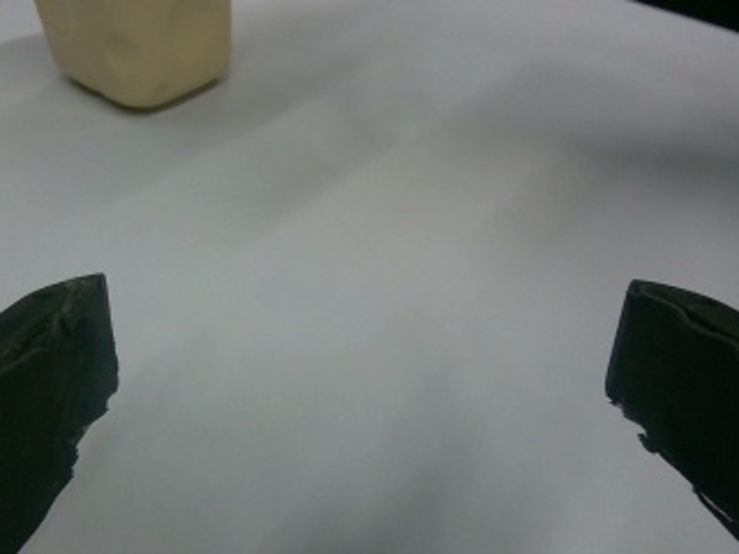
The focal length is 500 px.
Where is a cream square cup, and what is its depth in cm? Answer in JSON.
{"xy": [142, 49], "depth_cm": 24.5}
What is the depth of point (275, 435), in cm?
16.0
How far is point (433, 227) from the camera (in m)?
0.233
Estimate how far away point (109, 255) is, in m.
0.203
